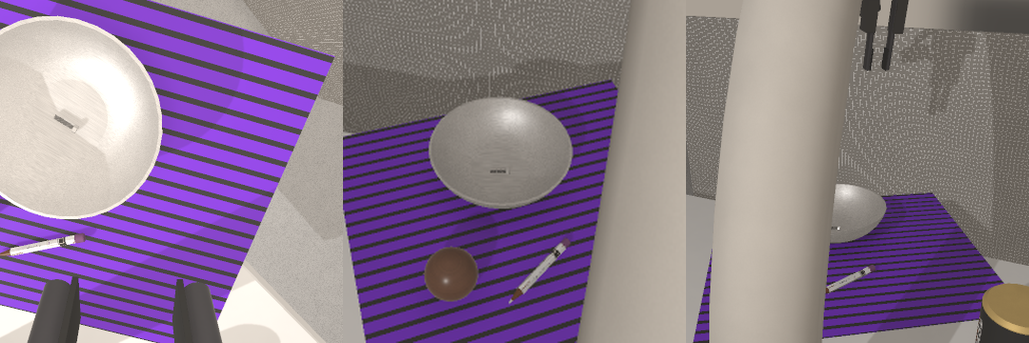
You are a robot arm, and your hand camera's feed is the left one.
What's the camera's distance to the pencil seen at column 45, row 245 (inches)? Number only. 15.1
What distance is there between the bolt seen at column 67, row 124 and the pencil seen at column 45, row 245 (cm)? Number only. 14.0
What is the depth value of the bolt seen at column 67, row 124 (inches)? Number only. 13.4
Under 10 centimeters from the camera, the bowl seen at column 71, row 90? nope
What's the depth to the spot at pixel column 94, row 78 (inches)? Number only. 13.0
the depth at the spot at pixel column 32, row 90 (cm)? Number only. 33.1
